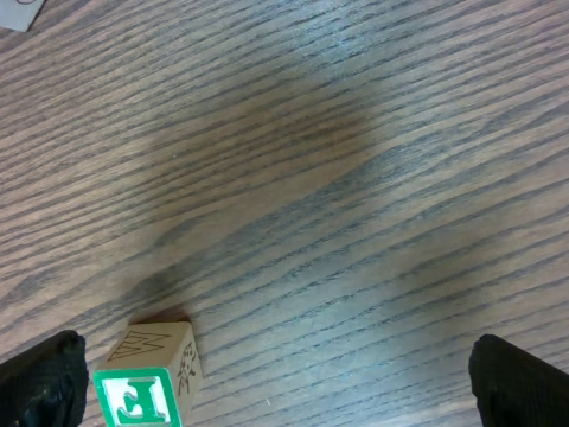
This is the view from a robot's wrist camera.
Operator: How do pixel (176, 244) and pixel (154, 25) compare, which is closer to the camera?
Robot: Pixel (154, 25).
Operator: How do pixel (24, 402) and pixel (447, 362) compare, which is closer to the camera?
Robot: Pixel (24, 402).
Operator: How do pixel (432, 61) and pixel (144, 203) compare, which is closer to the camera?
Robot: Pixel (432, 61).
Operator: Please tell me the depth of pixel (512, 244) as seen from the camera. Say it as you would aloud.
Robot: One hundred forty-nine millimetres.
